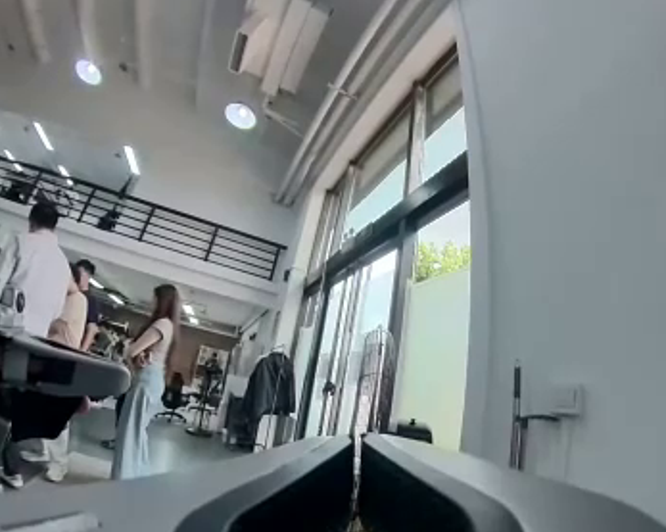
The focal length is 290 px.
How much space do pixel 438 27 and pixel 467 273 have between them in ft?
8.166

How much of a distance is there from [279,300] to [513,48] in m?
3.889

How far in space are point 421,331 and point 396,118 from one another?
2728mm

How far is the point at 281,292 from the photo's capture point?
4205 mm

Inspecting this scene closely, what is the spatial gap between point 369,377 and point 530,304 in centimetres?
142.8

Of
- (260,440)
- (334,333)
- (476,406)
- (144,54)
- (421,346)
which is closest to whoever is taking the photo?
(476,406)

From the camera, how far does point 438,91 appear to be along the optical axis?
2597 mm

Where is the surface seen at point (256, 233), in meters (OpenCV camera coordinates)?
(-1.299, -0.558, 4.879)

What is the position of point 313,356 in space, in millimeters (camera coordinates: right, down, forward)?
(-214, 961, 3008)

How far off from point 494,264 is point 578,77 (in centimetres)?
82.4

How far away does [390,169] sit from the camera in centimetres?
295.4

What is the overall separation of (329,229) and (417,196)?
2.116 m

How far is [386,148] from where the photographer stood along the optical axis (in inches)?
128.44

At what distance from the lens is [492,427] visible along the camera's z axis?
75.2 centimetres

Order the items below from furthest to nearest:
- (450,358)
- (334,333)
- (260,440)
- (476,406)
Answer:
(260,440)
(334,333)
(450,358)
(476,406)

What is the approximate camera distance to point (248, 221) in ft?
16.014

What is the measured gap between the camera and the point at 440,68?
8.671ft

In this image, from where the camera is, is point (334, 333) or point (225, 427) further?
point (225, 427)

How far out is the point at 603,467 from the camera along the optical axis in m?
0.424

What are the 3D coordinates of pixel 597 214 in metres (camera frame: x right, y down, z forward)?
(0.770, -0.169, 0.656)

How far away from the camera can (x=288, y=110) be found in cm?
417.8

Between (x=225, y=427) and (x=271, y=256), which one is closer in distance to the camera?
(x=225, y=427)

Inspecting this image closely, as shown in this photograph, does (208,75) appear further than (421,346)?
Yes
